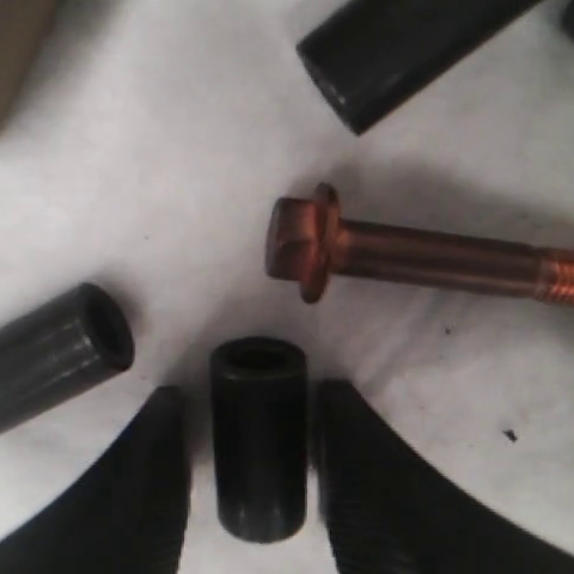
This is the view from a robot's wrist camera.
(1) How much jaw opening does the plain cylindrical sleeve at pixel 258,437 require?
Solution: 0.017m
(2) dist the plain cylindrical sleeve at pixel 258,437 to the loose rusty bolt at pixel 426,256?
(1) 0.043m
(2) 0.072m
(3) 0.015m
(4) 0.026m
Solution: (1) 0.043m
